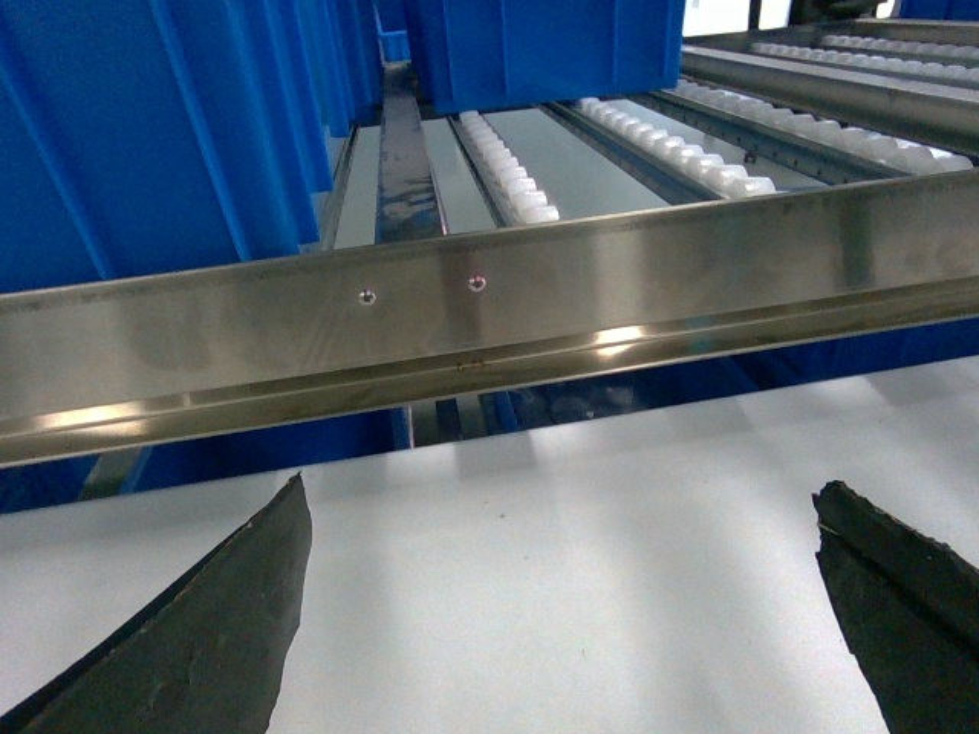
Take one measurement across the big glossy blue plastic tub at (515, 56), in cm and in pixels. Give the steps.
Real size ≈ 32.8 cm
Endpoints: (412, 56), (678, 56)
Size in pixels = 678 − 412 = 266 px
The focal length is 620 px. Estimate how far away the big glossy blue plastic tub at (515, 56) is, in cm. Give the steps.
Depth = focal length × real size / size in pixels = 620 × 32.8 / 266 = 76.5 cm
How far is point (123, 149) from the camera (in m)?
0.263
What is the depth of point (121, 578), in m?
0.369
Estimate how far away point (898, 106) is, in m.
0.562
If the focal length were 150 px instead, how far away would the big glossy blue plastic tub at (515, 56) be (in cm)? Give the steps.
Depth = focal length × real size / size in pixels = 150 × 32.8 / 266 = 18.5 cm
